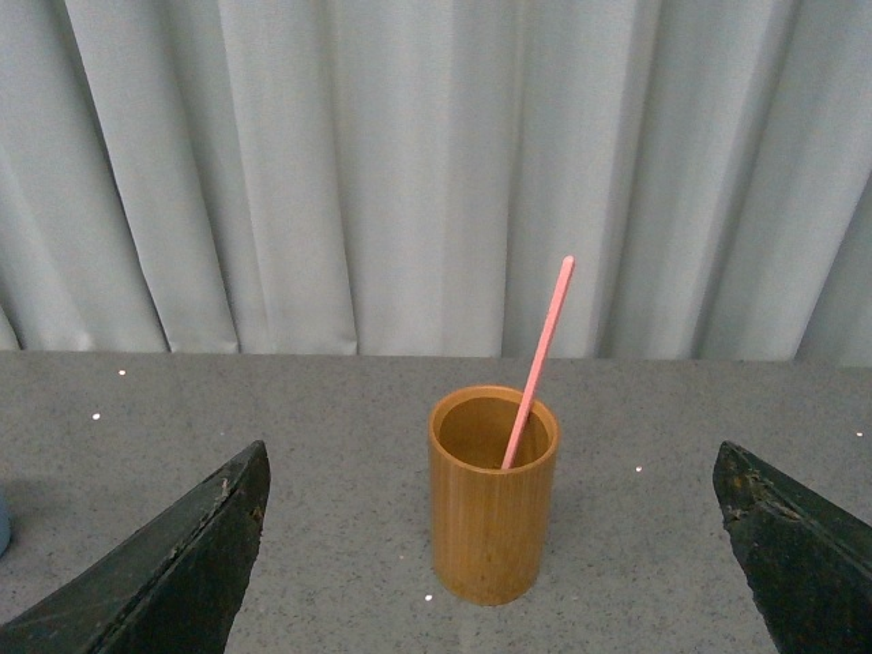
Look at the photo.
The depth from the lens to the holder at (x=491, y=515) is 12.8 in.
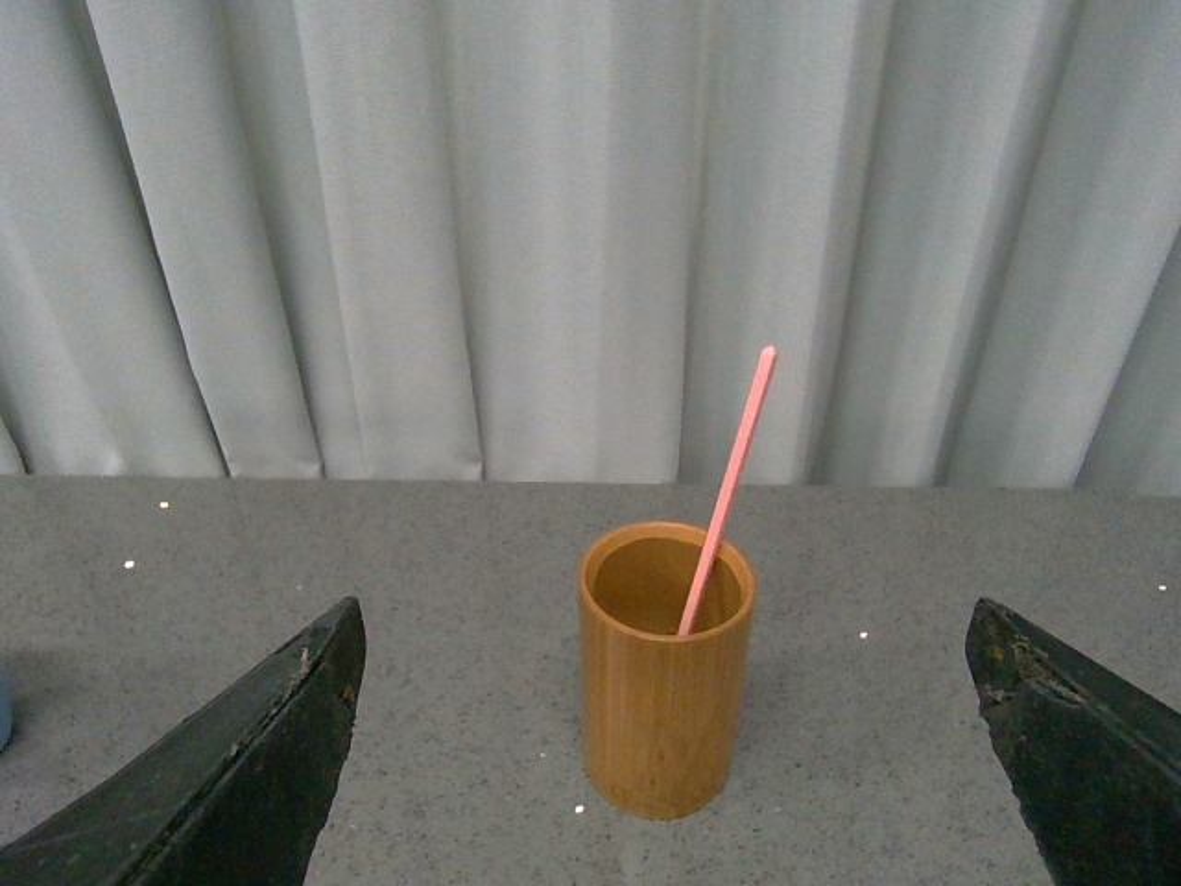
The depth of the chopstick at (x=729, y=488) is 13.7 in.
